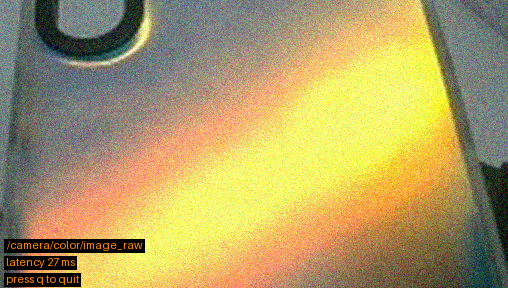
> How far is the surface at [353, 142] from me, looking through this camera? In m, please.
0.090 m.
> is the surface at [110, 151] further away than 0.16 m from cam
No.
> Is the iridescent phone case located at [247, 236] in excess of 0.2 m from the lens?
No.
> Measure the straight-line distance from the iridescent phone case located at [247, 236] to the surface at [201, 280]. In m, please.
0.008 m.
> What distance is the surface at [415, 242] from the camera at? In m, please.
0.084 m.
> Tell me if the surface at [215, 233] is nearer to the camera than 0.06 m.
No.
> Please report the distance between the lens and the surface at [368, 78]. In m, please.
0.095 m.
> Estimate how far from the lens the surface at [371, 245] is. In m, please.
0.083 m.
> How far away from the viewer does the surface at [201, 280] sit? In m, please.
0.079 m.
